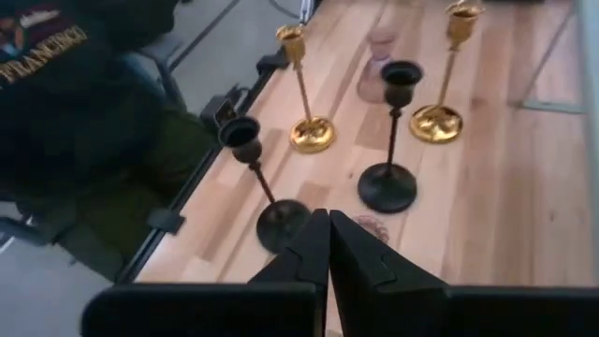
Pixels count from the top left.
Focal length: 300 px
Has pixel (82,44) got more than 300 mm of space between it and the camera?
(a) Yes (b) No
a

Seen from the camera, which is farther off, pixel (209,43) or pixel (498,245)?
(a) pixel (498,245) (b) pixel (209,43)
b

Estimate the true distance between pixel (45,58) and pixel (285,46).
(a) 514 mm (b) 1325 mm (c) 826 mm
a

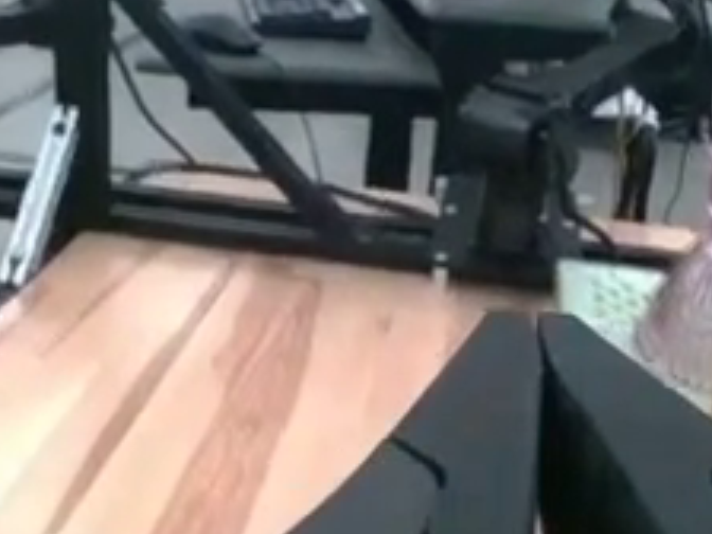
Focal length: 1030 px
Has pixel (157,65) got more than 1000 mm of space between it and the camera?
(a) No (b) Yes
a

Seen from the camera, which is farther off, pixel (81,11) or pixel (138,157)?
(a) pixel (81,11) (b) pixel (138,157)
b

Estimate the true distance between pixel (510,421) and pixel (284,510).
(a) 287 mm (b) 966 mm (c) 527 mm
c

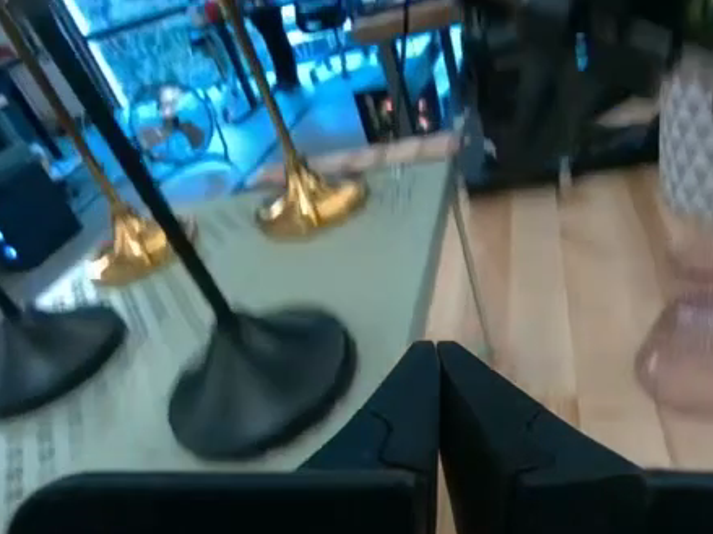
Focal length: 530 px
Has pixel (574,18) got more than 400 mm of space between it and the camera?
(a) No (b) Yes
a

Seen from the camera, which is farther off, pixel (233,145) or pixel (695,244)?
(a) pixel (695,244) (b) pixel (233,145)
b

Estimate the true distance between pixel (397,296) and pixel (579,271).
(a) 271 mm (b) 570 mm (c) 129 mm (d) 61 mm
a

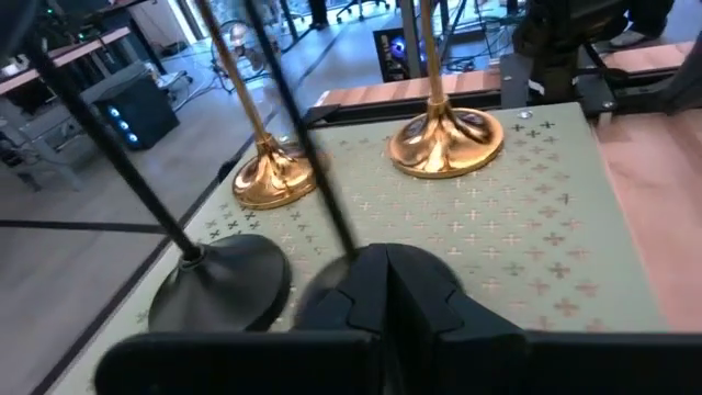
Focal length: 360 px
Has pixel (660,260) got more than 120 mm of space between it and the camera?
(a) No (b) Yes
b

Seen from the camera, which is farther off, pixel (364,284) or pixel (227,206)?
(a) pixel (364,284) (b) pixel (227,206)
b

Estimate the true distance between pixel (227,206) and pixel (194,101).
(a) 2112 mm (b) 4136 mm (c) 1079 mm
b

